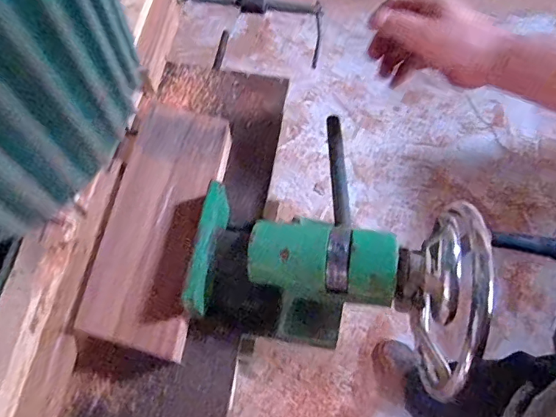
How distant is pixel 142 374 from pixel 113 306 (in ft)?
0.25

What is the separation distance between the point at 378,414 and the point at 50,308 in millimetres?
1033

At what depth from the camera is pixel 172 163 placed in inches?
19.91

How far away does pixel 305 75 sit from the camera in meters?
1.62

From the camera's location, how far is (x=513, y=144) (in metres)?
1.47

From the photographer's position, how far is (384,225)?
142.9cm

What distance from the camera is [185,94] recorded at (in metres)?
0.58

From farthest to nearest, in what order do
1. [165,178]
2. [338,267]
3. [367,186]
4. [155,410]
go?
[367,186] → [165,178] → [155,410] → [338,267]

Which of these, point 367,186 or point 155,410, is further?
point 367,186

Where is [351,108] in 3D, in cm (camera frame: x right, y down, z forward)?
(25.4, -34.5, 161.3)

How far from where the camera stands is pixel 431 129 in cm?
153.4

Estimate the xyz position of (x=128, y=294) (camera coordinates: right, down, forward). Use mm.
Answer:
(-145, 83, 451)

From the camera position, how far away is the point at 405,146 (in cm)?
152.6

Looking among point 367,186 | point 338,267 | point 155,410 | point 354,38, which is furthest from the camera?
point 354,38

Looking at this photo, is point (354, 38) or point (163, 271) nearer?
point (163, 271)

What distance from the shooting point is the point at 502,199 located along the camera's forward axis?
1.44 m

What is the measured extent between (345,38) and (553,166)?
0.80 metres

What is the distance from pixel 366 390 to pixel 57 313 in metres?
1.00

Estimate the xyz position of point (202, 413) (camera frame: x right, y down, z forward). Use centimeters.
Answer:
(-7.3, 20.0, 45.4)

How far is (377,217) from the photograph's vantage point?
56.32 inches

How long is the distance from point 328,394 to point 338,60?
1.09 meters

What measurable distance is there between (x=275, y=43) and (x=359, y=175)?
57.5 centimetres

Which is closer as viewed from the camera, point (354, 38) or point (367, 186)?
point (367, 186)
